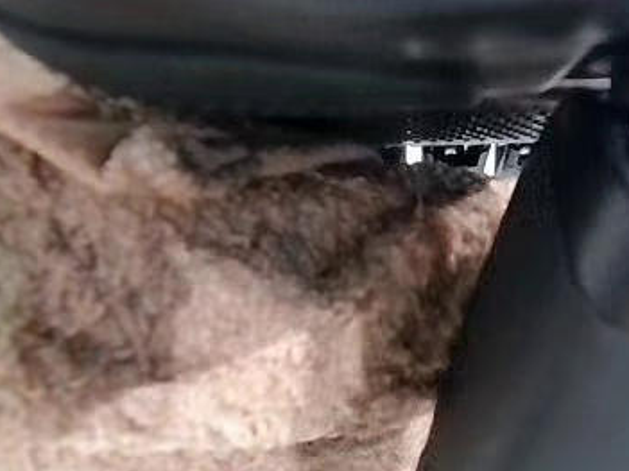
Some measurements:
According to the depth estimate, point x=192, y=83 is 6.7 cm from the camera.
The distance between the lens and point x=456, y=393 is 7.4 cm.
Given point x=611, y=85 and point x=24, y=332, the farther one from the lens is point x=24, y=332.
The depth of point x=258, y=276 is 7.8 cm.
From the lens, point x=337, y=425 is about 8.2 cm away.
